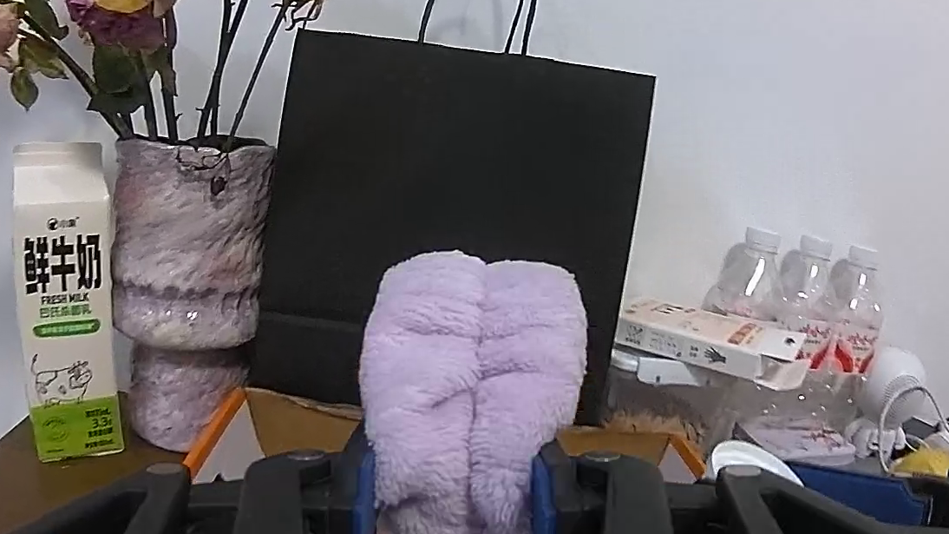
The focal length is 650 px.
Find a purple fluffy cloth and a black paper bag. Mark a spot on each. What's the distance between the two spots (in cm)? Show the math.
Purple fluffy cloth: pixel (470, 377), depth ≈ 13.3 cm
Black paper bag: pixel (413, 149), depth ≈ 43.1 cm
Offset across the image ≈ 10.7 cm
Depth offset = 43.1 - 13.3 = 29.8 cm
Straight-line distance = √(offset across the image² + depth offset²) = √(10.7² + 29.8²) = 31.7 cm
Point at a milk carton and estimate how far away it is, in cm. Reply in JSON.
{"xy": [61, 188], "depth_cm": 38.8}
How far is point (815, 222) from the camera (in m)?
0.557
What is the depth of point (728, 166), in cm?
54.4
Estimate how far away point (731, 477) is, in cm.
9.4
